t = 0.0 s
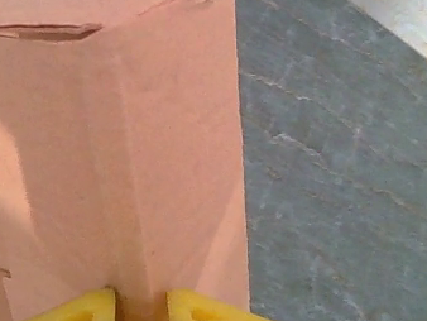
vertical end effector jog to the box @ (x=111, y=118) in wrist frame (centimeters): up: 4.0
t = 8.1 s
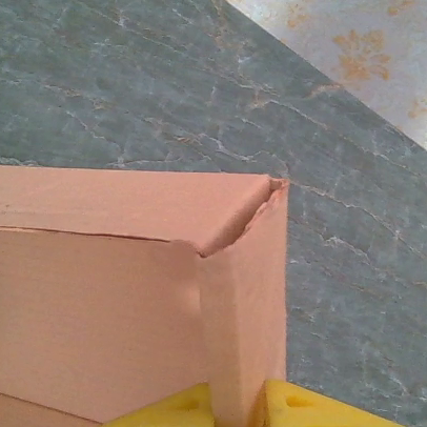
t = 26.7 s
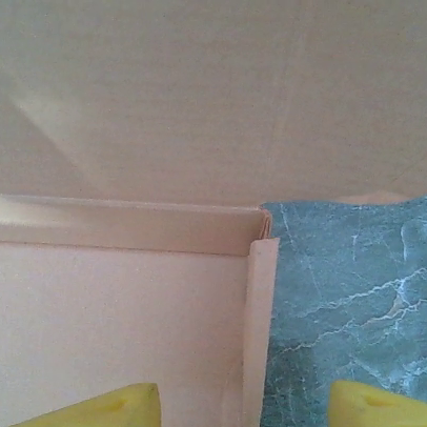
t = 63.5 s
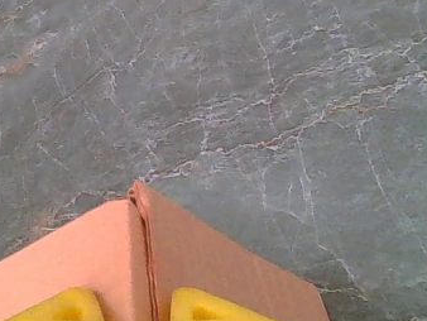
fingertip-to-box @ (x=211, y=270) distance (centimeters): 2.0
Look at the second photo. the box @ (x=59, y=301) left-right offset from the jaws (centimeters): left: 6.3
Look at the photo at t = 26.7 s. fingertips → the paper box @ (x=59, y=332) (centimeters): 7.6
